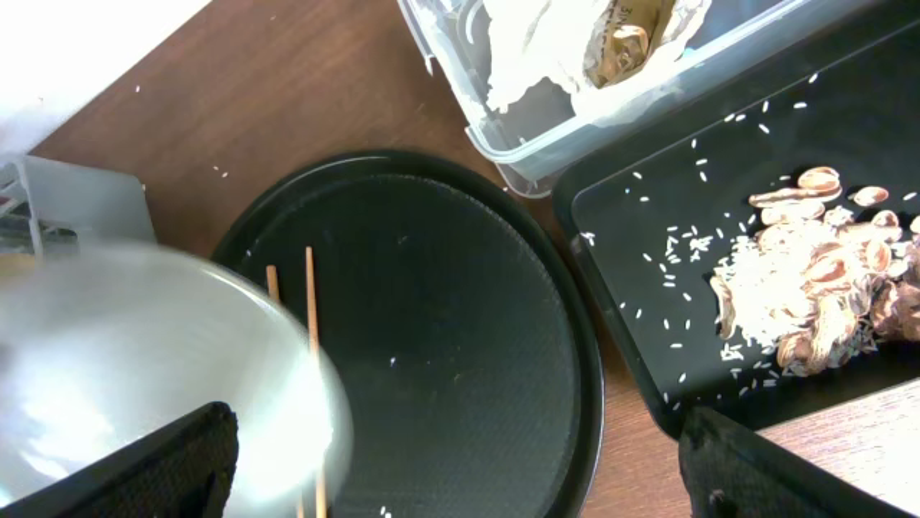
What's the spacing between the jaw tips and the black tray near (854, 131) in cm?
About 32.7 cm
